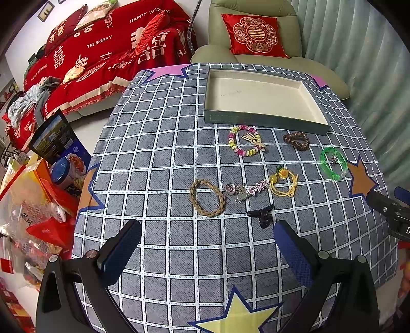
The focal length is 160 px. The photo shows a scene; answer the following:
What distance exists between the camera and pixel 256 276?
17.9 cm

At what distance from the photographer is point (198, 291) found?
17.3 cm

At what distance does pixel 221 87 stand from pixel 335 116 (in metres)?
0.357

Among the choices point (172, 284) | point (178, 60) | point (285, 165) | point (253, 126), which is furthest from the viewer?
point (178, 60)

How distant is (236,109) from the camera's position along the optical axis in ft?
1.074

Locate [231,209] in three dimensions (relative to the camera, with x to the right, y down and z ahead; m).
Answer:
(0.036, 0.051, 0.228)

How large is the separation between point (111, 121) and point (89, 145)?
3.283ft

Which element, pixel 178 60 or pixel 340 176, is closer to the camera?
pixel 340 176

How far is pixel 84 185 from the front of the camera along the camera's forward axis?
0.247 meters

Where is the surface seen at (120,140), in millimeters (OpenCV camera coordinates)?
(-186, -75, 299)

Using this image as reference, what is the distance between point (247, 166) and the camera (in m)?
0.260

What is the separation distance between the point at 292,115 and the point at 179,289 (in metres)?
0.415

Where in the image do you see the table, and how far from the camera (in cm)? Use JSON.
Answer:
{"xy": [179, 256], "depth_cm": 19.8}

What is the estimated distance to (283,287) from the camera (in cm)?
16.6

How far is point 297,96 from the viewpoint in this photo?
0.366m

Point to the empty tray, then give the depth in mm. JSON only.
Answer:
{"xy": [259, 120], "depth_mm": 290}

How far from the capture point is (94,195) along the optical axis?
0.781 feet

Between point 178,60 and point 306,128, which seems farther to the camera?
point 178,60

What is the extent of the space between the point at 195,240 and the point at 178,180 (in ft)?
0.325
